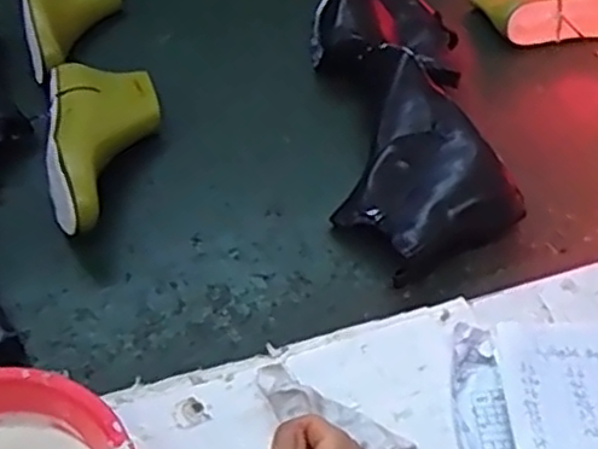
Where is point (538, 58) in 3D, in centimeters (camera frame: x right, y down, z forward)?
(28.9, -20.1, 95.9)

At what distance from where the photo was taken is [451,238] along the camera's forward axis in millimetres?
724

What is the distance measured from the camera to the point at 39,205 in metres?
0.803

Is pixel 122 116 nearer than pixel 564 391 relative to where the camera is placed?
No

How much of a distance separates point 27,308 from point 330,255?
273mm

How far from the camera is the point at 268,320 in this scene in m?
0.690

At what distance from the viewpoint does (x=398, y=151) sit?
75.8cm

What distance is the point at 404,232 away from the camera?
708mm

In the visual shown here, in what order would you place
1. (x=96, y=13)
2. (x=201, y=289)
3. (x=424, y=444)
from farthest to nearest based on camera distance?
1. (x=96, y=13)
2. (x=201, y=289)
3. (x=424, y=444)

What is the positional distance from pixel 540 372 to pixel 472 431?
69 mm

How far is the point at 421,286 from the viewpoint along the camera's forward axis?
71.0 centimetres

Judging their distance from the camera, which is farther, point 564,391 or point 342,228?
point 342,228

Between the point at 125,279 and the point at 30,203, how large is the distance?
0.514 ft

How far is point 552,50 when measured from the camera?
0.962m

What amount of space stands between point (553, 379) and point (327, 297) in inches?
7.95

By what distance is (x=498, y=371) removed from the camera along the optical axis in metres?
0.612

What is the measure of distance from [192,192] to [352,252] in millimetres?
173

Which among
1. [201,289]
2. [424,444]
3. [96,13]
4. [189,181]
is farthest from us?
[96,13]

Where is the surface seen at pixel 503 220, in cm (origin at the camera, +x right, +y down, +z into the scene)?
(18.8, -0.4, 73.8)

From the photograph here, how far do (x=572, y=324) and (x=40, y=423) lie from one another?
409 millimetres

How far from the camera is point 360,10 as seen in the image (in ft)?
2.968

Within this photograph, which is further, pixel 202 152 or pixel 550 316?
pixel 202 152

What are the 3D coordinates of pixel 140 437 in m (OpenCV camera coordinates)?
(-0.115, 0.154, 0.588)
